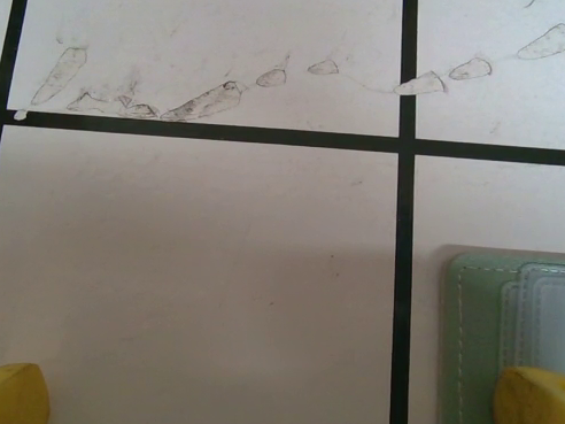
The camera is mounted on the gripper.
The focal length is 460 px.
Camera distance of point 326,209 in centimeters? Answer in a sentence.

The estimated depth of point 326,209 from the camera is 10.6 cm.

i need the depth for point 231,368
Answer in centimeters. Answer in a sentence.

Relative to the camera, point 231,368 sits at a depth of 9.8 cm.

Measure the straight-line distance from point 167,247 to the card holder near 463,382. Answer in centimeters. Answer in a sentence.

The estimated distance from the card holder near 463,382 to point 167,247 is 7.2 cm.

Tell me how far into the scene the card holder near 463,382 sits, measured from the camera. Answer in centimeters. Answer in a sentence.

Judging by eye, the card holder near 463,382 is 9.9 cm from the camera.

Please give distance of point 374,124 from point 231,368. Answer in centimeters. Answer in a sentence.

Point 231,368 lies at a distance from point 374,124 of about 6.6 cm.

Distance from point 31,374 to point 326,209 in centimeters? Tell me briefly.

The distance separating point 326,209 and point 31,374 is roughly 7.1 cm.

